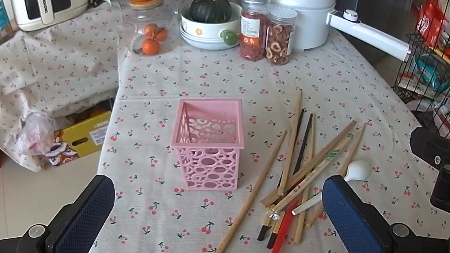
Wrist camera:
physical length of the pink perforated utensil holder	11.8 centimetres.
object width the pink perforated utensil holder	7.5 centimetres.
distance from camera to the pink perforated utensil holder	27.2 centimetres.
the white plastic spoon distance from viewpoint	31.5 centimetres.
the green squash at (212, 8) observed depth	53.6 centimetres.
